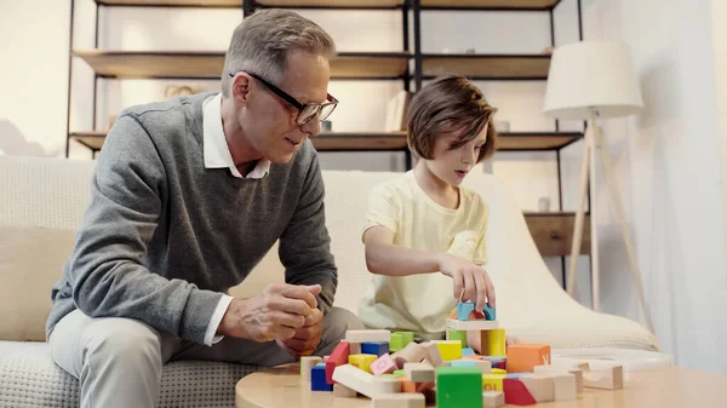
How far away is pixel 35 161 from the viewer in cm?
200

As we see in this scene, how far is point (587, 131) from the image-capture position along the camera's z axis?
3.33 m

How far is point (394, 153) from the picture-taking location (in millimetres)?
4055

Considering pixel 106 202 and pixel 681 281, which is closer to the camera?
pixel 106 202

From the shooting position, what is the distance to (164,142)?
137cm

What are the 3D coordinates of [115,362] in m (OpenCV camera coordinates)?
(-0.38, 0.24, 1.08)

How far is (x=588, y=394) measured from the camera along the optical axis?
0.95 meters

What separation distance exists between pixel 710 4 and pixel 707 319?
3.90 feet

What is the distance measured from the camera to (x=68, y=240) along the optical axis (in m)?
1.84

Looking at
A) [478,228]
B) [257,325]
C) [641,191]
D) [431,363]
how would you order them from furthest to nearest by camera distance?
[641,191] → [478,228] → [257,325] → [431,363]

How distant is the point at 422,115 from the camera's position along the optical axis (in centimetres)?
163

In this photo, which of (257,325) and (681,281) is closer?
(257,325)

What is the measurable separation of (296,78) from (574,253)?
7.52ft

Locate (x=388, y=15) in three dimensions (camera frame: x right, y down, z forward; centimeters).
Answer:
(15, -111, 416)

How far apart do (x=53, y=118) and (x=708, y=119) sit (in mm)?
3247

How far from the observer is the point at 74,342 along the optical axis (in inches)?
47.6

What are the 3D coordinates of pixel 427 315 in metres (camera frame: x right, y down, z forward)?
(0.14, 0.25, 1.58)

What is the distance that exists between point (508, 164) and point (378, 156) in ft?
2.50

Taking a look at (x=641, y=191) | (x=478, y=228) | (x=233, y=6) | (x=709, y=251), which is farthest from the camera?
(x=233, y=6)

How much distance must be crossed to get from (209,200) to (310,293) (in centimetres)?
36

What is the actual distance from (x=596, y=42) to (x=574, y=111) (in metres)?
0.37

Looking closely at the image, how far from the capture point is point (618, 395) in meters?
0.93

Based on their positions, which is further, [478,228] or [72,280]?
[478,228]
